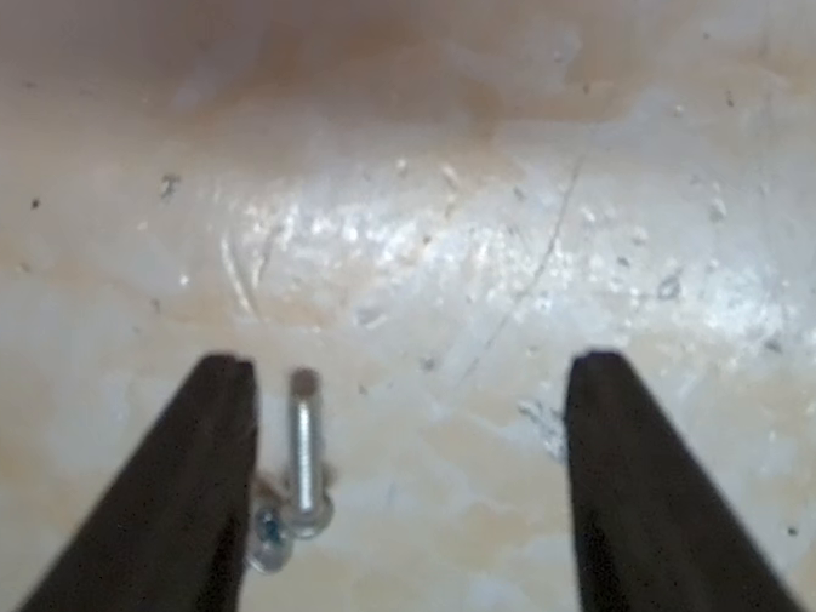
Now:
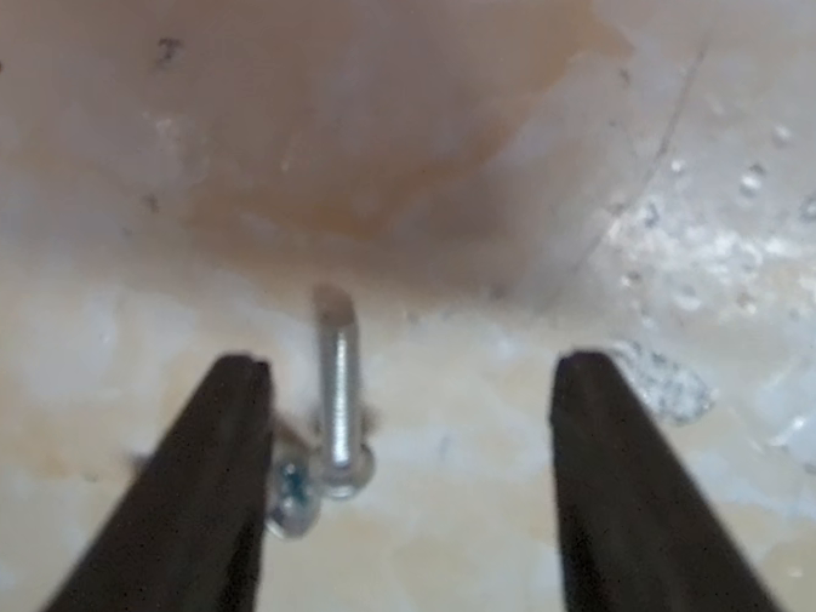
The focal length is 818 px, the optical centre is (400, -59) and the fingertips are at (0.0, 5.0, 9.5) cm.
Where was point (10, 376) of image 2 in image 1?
[40, 451]
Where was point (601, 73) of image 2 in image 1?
[502, 193]
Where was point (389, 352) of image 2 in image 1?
[345, 418]
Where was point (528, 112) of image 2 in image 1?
[446, 224]
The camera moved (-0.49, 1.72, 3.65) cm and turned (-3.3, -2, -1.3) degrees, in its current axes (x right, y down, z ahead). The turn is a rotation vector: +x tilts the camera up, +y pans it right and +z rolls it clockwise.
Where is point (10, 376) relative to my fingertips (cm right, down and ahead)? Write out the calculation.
Match in image 1: (40, 451)
Lens distortion: small
With the camera's turn undone = (40, 451) rotated by (3.3, 2, 1.3) degrees = (74, 374)
Parallax in x = 74 - 10 = 64 px
Pixels from centre = 74 - 400 = -326 px
Depth = (focal length * move right - pixels from centre * move ahead) / parallax = (818 * (-0.49) - (-326) * 3.65) / 64 = (-400.82 - (-1189.9)) / 64 = 789.08 / 64 = 12.3 cm
Right of the camera ~ -5.9 cm
Down from the camera ~ 6.1 cm
Offset = (right, down, depth) - fingertips = (-5.9, 6.1, 12.3) - (0.0, 5.0, 9.5) = (-5.9, 1.1, 2.8) cm
Between the fingers? no
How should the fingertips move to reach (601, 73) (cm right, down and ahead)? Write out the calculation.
Match in image 1: (502, 193)
Lens distortion: small
With the camera's turn undone = (502, 193) rotated by (3.3, 2, 1.3) degrees = (524, 146)
Parallax in x = 524 - 601 = -77 px
Pixels from centre = 524 - 400 = 124 px
Depth = (focal length * move right - pixels from centre * move ahead) / parallax = (818 * (-0.49) - 124 * 3.65) / (-77) = (-400.82 - 452.6) / (-77) = -853.42 / (-77) = 11.1 cm
Right of the camera = (x - centre x) * depth / focal length = (601 - 400) * 11.1 / 818 = 2.7 cm
Down from the camera = (y - centre y) * depth / focal length = (73 - (-59)) * 11.1 / 818 = 1.8 cm
Offset = (right, down, depth) - fingertips = (2.7, 1.8, 11.1) - (0.0, 5.0, 9.5) = (2.7, -3.2, 1.6) cm
Between the fingers? no
